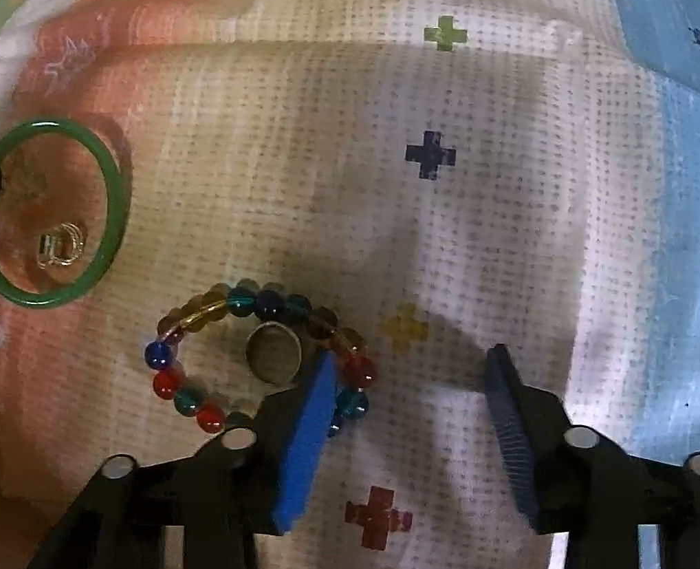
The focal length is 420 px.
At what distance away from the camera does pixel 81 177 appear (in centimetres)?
14.9

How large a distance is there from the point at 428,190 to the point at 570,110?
6.1 centimetres

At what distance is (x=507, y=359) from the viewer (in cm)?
10.4

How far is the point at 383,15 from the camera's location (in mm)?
144

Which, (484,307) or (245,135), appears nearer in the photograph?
(484,307)

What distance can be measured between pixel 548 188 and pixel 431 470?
0.094 meters

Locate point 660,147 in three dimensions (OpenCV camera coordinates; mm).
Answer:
(111, -49, 117)

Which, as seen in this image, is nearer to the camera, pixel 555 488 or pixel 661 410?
pixel 555 488

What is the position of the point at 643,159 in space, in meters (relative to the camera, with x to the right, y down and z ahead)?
(0.102, -0.044, 0.118)

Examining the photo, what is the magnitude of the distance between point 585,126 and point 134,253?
16.6cm

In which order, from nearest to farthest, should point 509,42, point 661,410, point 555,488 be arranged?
1. point 555,488
2. point 661,410
3. point 509,42

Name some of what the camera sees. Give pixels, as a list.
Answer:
- plain metal ring (275, 353)
- beaded bracelet (227, 305)

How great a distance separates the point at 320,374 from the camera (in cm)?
10.4

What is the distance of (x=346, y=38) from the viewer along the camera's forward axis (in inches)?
5.75

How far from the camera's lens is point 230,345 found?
0.129 m

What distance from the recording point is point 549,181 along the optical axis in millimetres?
122

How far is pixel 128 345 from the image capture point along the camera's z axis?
133 mm

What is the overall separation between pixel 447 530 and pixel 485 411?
0.124 ft
